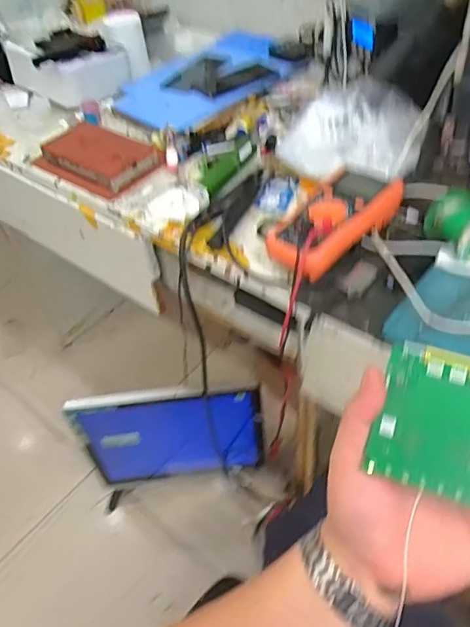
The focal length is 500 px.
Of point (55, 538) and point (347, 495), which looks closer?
point (347, 495)

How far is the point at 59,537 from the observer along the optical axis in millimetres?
1196

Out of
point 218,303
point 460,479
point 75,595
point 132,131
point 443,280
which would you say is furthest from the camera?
point 75,595

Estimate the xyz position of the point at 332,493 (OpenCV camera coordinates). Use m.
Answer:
(0.063, 0.116, 0.321)

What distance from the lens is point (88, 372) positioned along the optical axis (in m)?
1.643

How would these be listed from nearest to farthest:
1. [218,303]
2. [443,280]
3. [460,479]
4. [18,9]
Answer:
1. [460,479]
2. [443,280]
3. [218,303]
4. [18,9]

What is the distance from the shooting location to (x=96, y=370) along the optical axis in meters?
1.647

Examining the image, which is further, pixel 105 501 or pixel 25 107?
pixel 105 501

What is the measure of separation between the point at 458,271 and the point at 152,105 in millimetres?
646

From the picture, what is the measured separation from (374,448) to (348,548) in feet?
0.217

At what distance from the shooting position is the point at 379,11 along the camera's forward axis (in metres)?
0.732

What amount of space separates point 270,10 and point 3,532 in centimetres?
139.6

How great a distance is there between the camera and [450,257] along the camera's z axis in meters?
0.572

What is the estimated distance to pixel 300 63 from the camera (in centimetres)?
99.9

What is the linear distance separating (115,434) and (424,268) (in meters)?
0.735

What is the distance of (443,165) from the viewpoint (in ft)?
2.196

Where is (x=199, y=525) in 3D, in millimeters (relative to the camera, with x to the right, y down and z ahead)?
(-88, 521, 1224)

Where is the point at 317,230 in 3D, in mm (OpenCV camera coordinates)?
(94, -94, 568)

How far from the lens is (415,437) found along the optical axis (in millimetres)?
301

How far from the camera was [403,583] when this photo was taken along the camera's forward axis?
0.995ft

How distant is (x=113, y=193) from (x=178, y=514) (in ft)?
2.706

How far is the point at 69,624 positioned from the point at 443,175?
1.222m

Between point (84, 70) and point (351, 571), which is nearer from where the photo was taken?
point (351, 571)
